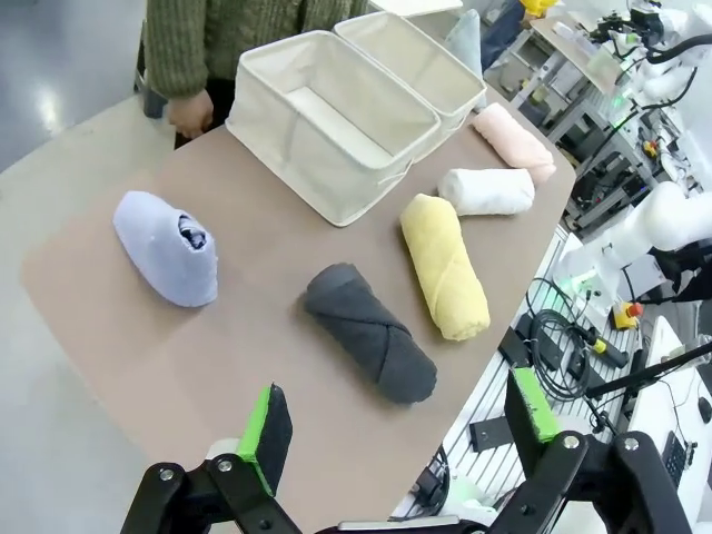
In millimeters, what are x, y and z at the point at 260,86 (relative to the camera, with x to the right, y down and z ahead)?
(-131, -261, 521)

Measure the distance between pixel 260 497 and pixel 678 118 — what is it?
384.4 centimetres

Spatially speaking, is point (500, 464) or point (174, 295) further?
point (500, 464)

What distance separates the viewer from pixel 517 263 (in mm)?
754

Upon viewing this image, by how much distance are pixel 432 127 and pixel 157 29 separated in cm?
48.7

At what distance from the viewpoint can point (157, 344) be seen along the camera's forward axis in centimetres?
45.4

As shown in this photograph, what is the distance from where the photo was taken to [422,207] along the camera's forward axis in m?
0.619

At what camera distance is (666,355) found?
3.128 ft

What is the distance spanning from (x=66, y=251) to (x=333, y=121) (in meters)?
0.513

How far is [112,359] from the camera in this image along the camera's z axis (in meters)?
0.423

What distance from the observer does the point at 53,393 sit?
1.011 meters

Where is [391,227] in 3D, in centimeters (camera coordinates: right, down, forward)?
(6.3, -7.2, 66.9)

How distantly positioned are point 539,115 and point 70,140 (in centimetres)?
267.6

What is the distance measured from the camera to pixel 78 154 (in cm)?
139.1

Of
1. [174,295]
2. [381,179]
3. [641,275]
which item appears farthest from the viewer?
[641,275]

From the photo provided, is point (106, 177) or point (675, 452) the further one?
point (106, 177)

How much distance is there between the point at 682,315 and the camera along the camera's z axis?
102.48 inches

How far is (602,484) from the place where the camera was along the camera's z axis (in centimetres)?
8.0

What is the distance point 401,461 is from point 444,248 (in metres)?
0.315

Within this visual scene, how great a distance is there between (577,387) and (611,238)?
0.393m

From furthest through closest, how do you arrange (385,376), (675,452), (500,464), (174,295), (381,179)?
(675,452), (500,464), (381,179), (385,376), (174,295)

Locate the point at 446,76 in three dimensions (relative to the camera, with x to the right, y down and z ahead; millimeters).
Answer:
(202, -420, 789)

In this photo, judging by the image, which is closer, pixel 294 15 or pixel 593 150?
pixel 294 15
